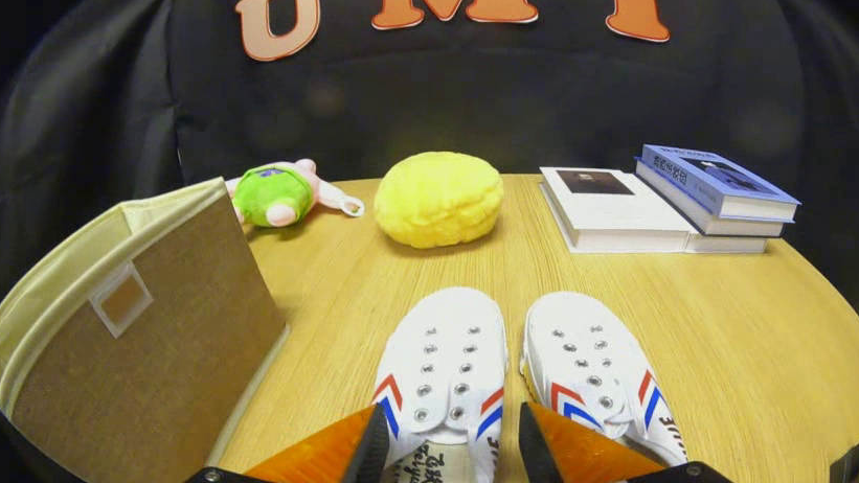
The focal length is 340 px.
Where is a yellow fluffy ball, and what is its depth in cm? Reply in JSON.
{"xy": [437, 198], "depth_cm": 36.2}
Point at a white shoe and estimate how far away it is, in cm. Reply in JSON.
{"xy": [582, 360], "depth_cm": 19.7}
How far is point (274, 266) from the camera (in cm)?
43.1
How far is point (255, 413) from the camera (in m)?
0.22
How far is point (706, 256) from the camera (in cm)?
35.4
